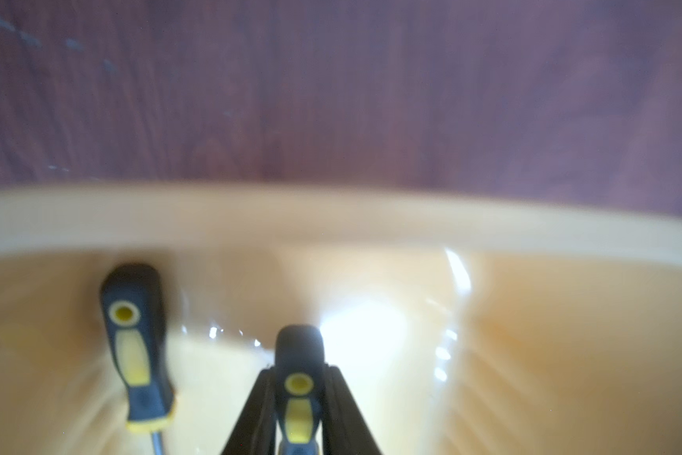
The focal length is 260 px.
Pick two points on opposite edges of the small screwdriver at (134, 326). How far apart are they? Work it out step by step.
Physical span: about 6.4 cm
Opposite edges: (126, 264), (149, 433)
Span in pixels = sqrt((149 - 126)^2 + (433 - 264)^2) = 171 px
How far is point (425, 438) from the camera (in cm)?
12.9
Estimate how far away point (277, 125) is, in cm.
8.6
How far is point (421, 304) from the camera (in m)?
0.107
